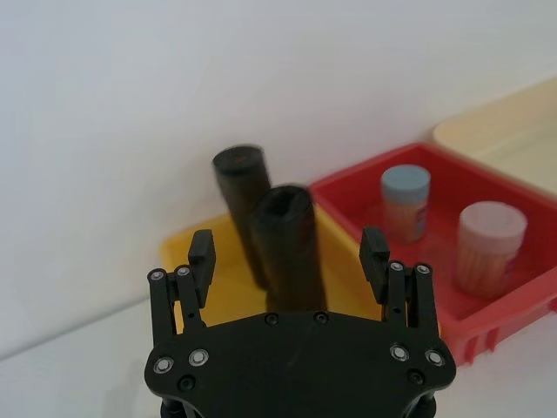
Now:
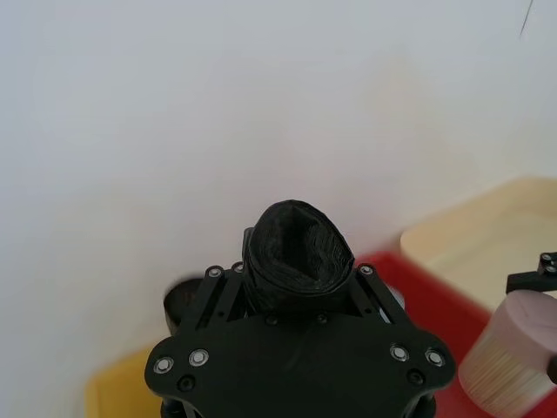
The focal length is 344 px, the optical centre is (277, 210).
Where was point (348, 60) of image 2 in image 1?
out of view
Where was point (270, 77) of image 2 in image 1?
out of view
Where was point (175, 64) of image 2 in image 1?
out of view
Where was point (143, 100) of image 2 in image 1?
out of view
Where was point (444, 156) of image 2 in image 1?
[482, 41]
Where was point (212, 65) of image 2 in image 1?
out of view
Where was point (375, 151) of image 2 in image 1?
[402, 36]
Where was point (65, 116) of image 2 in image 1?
out of view
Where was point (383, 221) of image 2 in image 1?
[415, 111]
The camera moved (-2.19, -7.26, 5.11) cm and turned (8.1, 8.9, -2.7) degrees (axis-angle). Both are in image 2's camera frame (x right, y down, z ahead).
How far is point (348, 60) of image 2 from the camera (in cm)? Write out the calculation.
Same point in image 1: out of view, so can't triangulate
Depth by eye ~ 33.2 cm
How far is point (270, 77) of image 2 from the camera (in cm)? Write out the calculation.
Same point in image 1: out of view, so can't triangulate
Depth by eye ~ 29.0 cm
